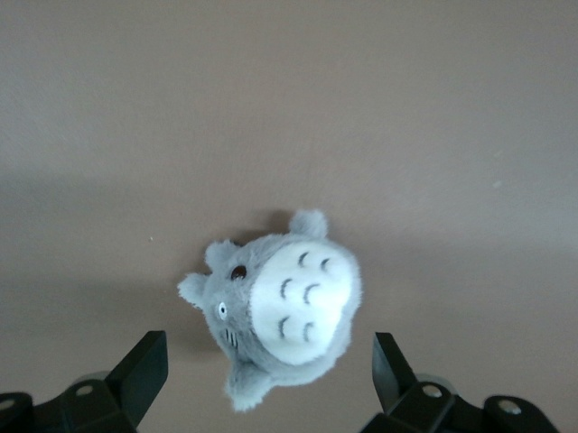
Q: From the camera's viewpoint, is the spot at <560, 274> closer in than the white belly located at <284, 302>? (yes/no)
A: no
